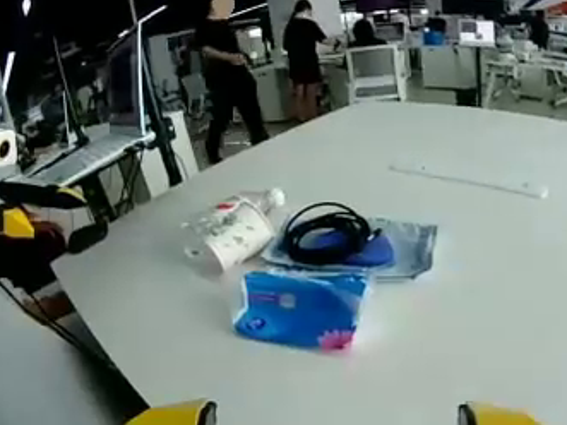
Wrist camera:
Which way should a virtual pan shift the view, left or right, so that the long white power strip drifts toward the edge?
left
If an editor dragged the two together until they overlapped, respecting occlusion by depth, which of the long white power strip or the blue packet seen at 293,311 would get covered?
the long white power strip
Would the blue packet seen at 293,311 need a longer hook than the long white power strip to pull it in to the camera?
no
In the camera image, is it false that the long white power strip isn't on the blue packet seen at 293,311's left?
no
